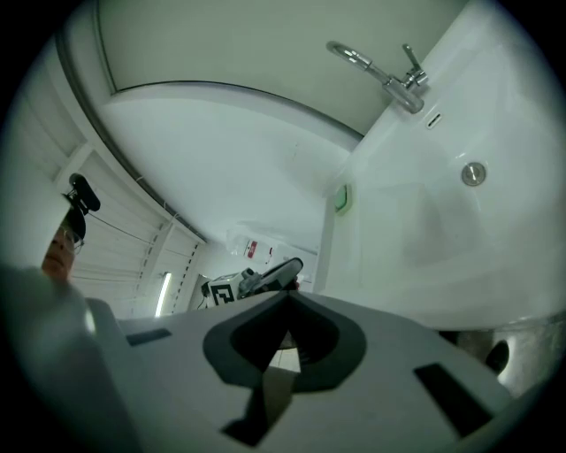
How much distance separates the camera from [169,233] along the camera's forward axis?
6.754 ft

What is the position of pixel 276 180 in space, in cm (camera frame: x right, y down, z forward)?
(-5.1, -23.8, 69.5)

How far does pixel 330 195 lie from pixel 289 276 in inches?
19.47

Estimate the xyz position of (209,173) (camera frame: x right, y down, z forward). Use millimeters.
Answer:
(-508, -342, 785)

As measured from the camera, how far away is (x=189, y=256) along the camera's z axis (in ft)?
11.256

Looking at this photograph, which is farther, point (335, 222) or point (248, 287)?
point (335, 222)

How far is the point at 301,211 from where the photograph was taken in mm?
908

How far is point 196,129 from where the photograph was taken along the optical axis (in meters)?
0.487

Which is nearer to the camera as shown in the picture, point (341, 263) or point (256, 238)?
point (341, 263)

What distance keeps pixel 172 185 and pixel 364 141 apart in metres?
1.612

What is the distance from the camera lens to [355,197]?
441 millimetres

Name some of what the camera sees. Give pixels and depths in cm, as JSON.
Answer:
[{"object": "small green soap dish", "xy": [342, 199], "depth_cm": 48.2}]

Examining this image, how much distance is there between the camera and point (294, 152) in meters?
0.506

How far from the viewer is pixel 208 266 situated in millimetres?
3555

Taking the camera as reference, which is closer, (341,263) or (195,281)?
(341,263)

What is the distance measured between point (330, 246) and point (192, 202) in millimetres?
1530

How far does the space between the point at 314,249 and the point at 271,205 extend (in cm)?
93.8

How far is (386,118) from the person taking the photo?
27.7cm
